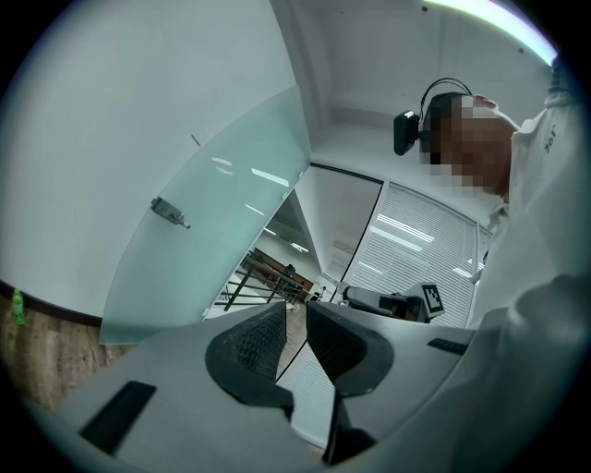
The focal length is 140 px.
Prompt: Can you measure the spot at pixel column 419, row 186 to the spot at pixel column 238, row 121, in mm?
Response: 1801

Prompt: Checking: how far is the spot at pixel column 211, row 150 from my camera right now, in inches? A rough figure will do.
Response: 25

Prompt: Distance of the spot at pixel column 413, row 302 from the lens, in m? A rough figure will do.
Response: 0.18

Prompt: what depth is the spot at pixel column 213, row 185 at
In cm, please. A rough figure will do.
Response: 75

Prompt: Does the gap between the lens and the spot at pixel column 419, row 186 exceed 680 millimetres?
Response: Yes.

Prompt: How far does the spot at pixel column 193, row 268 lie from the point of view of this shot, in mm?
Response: 828

